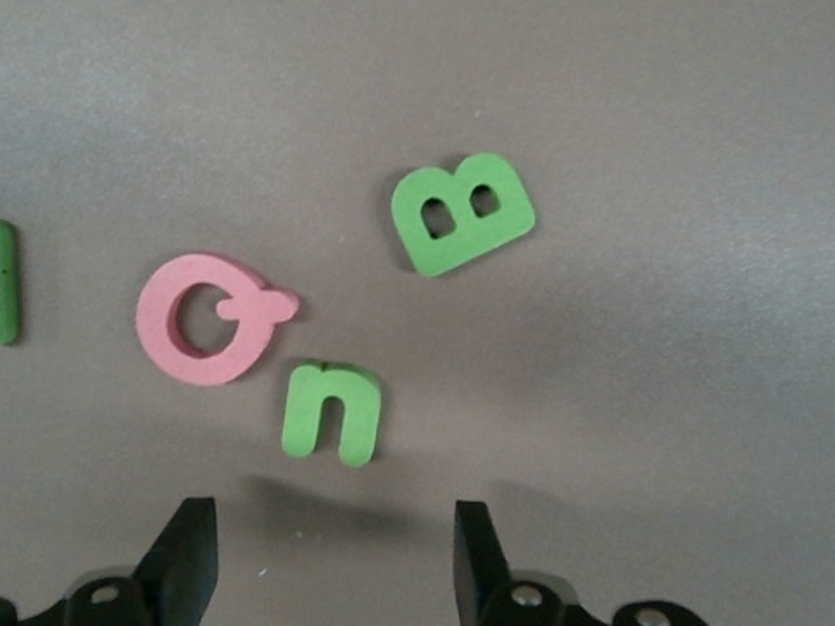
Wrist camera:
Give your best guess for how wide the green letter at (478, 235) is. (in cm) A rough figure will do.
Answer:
3 cm
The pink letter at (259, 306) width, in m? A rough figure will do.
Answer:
0.03 m
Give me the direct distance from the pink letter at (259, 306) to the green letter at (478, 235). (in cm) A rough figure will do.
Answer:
6 cm
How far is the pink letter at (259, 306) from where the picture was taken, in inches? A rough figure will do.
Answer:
6 in
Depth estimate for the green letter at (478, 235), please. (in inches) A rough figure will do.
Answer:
6 in
